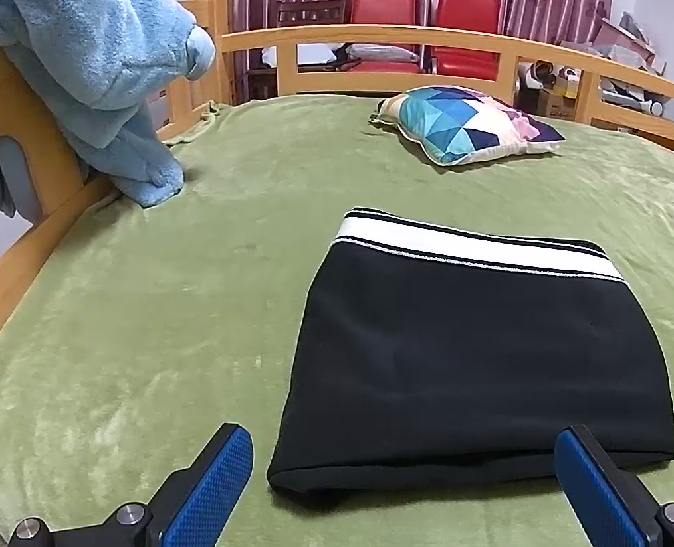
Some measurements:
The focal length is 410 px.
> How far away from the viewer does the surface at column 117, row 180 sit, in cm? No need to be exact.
69 cm
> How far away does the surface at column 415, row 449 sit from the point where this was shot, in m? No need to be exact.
0.24 m
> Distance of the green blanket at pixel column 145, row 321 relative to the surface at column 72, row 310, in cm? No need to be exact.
13 cm
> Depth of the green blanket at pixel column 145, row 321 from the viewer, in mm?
428 mm
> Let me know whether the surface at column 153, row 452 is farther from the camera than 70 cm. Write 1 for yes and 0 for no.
0
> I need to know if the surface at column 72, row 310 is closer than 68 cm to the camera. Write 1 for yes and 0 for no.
1
